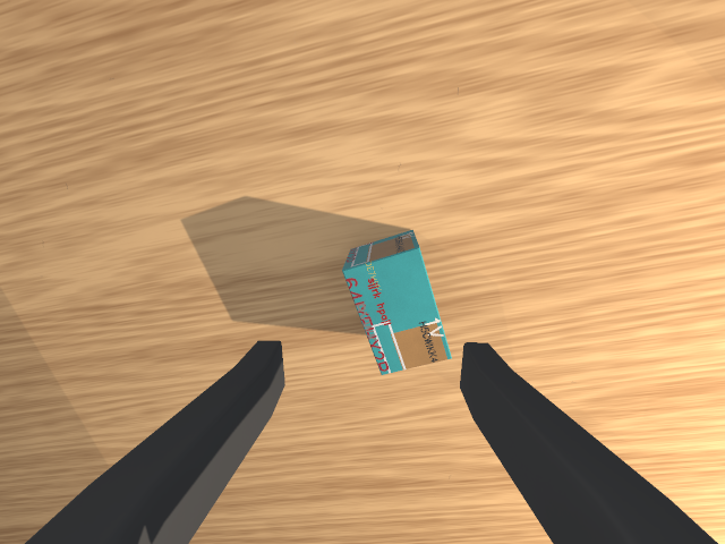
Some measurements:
- Please tell me the depth of the box at pixel (395, 303) as seen from the camera. Use centimetres. Number only.
= 21.2
- Can you measure the box at pixel (395, 303) to the spot at pixel (267, 204)? Use centimetres. Number only.
= 12.9
- Which of these two is further from the camera: the spot at pixel (57, 302), the spot at pixel (190, 50)?
= spot at pixel (57, 302)
- Given the spot at pixel (199, 223) and the spot at pixel (436, 430), return the one farther from the camera.
= spot at pixel (436, 430)
- Estimate the distance from the camera to the spot at pixel (267, 204). Use centimetres. Number only.
= 25.2
- Check if the spot at pixel (307, 218) is closer to camera than the spot at pixel (11, 329). Write 1 for yes and 0 for no.
= 1
